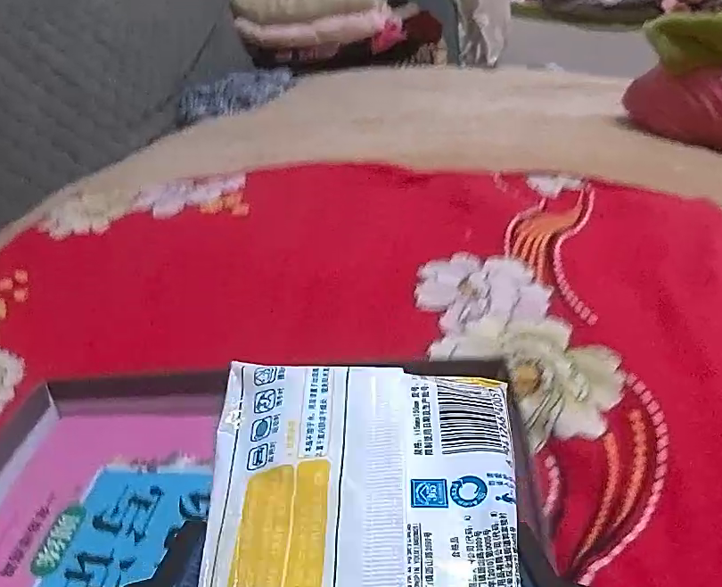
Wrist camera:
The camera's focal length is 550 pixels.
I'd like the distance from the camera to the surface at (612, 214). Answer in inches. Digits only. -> 19.5
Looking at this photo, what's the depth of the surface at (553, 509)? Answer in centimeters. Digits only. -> 22.4
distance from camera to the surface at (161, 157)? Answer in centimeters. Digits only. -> 92.9
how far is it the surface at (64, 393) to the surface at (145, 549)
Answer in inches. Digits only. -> 5.9
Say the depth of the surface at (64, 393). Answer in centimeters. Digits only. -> 32.6
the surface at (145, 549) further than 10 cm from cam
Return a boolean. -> True
